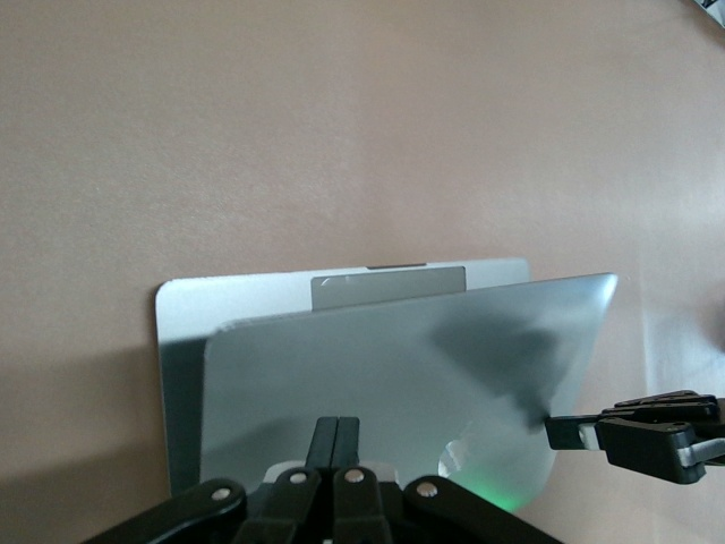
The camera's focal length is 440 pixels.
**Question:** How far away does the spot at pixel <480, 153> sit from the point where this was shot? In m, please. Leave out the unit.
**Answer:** 0.360

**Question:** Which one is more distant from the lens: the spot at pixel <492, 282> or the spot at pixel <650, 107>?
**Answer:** spot at pixel <650, 107>

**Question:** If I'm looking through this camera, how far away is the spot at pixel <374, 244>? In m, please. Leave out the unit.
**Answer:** 0.291

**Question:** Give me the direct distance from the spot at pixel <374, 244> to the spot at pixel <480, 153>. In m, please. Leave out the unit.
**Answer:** 0.138

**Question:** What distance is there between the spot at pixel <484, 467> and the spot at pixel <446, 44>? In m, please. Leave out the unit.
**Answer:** 0.332

